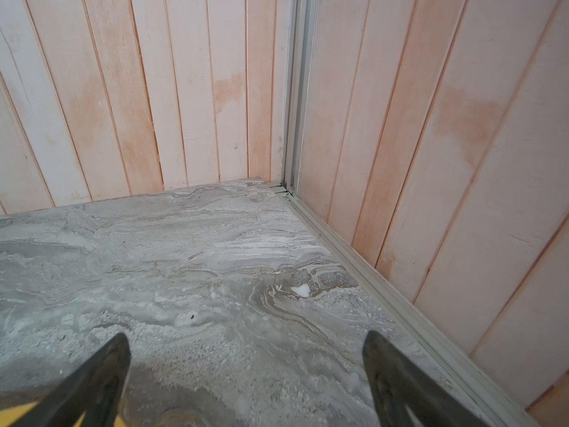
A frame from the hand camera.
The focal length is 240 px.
Measured from the camera, the spot at x=381, y=128 is 13 inches away.
The depth of the spot at x=272, y=217 is 17 inches.
The distance between the lens and the spot at x=525, y=404 is 9 inches.
Seen from the camera, the spot at x=509, y=126 lies at a depth of 9 inches.
As far as I can tell, the spot at x=132, y=305 is 10 inches from the camera.
Seen from the camera, the spot at x=4, y=19 lies at a depth of 11 inches.
